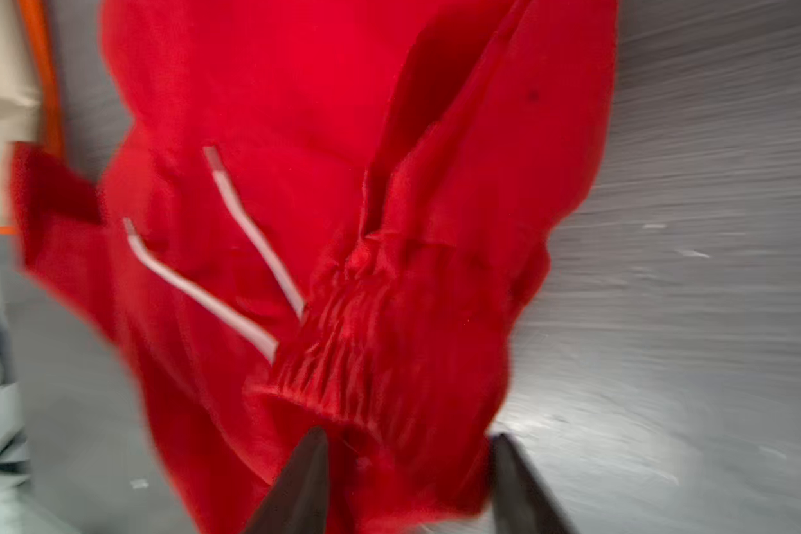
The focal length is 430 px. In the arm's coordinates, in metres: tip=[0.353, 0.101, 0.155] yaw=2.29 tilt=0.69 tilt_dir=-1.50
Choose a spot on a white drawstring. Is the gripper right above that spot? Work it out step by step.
White drawstring: pixel (194, 292)
Spot straight below the gripper: (563, 296)
Gap right in the image ≈ -0.227 m
Gap up in the image ≈ -0.018 m
Image right, in the arm's axes = (cos(yaw), sin(yaw)) = (cos(2.29), sin(2.29)) = (-0.659, 0.752)
Image up, in the arm's axes = (-sin(yaw), cos(yaw)) = (-0.752, -0.659)
Move = gap right × image right + gap up × image up = -0.227 × (-0.659, 0.752) + (-0.018) × (-0.752, -0.659) = (0.163, -0.159) m
New position = tip + move = (0.353, 0.101) + (0.163, -0.159) = (0.516, -0.058) m
Distance to move = √(0.163² + (-0.159)²) = 0.228 m
Lined up (within 0.02 m)? 0.228 ≥ 0.02, so no
